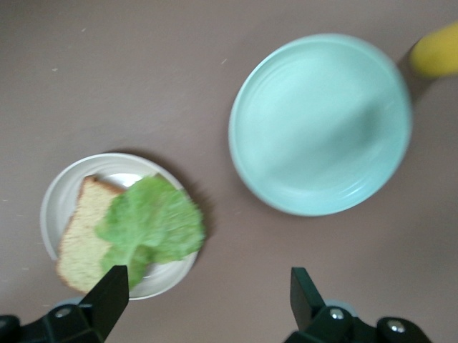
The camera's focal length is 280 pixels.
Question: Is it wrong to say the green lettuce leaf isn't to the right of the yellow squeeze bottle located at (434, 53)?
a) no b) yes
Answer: a) no

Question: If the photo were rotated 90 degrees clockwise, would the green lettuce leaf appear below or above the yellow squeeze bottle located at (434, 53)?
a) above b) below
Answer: a) above

